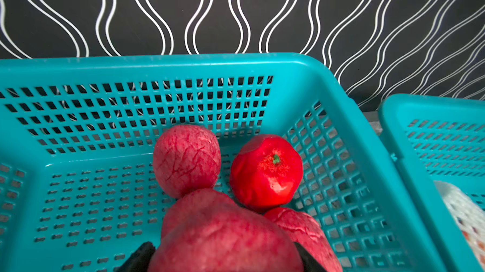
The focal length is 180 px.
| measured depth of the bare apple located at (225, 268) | 0.063m |
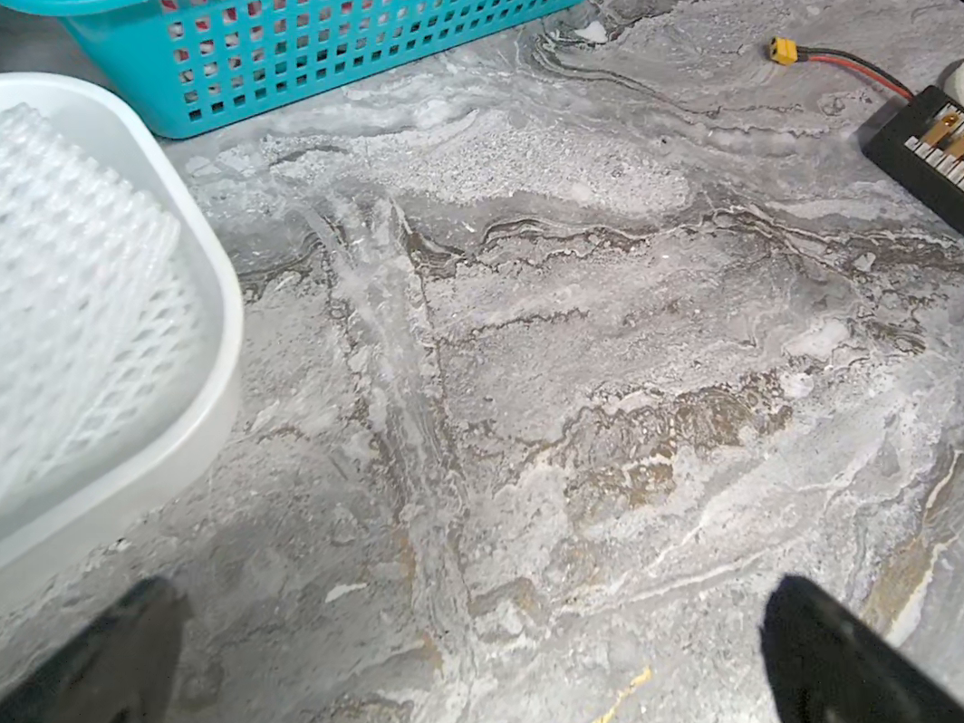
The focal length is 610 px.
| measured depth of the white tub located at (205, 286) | 0.205m |
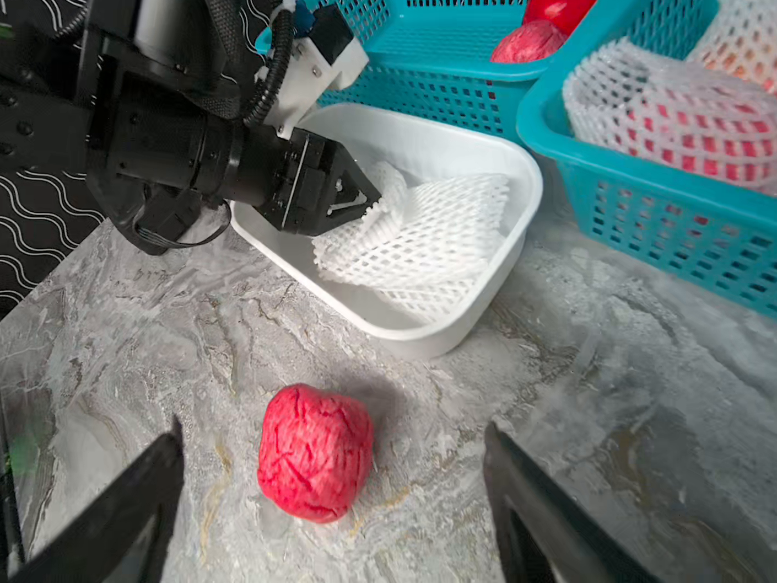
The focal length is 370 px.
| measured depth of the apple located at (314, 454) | 0.198m |
